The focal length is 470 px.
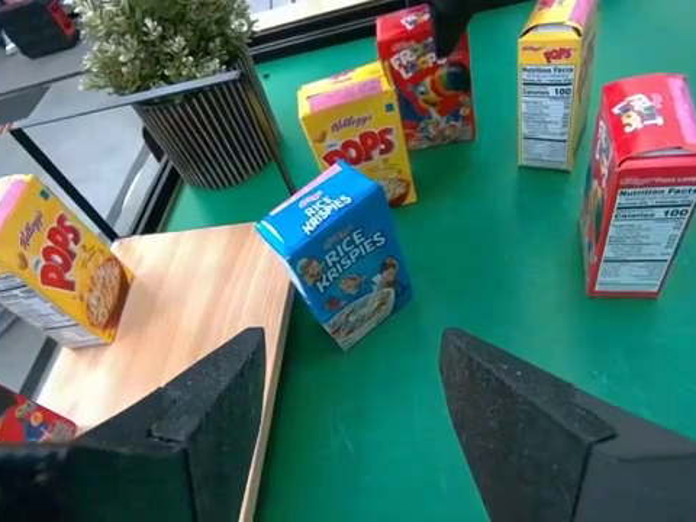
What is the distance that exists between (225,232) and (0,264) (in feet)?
0.56

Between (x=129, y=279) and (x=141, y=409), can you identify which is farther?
(x=129, y=279)

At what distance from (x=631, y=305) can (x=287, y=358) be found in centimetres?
24.4

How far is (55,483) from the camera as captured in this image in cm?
3.4

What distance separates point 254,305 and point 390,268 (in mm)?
105

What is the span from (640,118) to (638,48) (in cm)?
29.5

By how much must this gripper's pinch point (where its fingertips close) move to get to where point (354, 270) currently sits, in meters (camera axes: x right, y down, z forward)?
(0.002, -0.014, 0.201)

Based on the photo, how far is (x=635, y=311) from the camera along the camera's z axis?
12.74 inches

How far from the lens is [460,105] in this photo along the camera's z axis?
1.416 ft

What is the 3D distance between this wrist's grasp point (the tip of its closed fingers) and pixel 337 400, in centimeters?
23.7

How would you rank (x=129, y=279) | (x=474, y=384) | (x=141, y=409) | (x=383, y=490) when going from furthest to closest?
(x=129, y=279) > (x=383, y=490) > (x=474, y=384) > (x=141, y=409)

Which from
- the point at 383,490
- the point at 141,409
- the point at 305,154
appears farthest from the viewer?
the point at 305,154

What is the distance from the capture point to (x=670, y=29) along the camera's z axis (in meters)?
0.49

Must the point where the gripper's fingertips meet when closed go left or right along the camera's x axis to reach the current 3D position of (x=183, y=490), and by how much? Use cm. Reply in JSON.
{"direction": "left", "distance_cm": 2.1}

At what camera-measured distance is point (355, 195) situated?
0.916 feet

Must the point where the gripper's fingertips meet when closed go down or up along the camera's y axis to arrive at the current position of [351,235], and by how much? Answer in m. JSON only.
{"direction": "up", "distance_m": 0.036}

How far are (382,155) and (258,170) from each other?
0.18 meters

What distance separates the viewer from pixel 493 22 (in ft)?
1.89

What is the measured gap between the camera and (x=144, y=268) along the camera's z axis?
403 mm

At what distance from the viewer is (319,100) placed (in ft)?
1.14

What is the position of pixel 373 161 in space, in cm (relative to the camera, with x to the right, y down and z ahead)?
(2.0, -8.2, 39.1)

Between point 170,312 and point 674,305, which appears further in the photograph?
point 170,312

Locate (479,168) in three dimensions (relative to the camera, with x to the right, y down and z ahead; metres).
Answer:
(0.118, -0.084, 0.438)

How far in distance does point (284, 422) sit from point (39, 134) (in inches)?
124.18

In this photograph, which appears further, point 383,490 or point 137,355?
point 137,355

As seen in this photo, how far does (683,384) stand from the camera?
290mm

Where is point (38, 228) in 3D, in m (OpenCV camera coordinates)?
(-0.213, -0.023, 0.306)
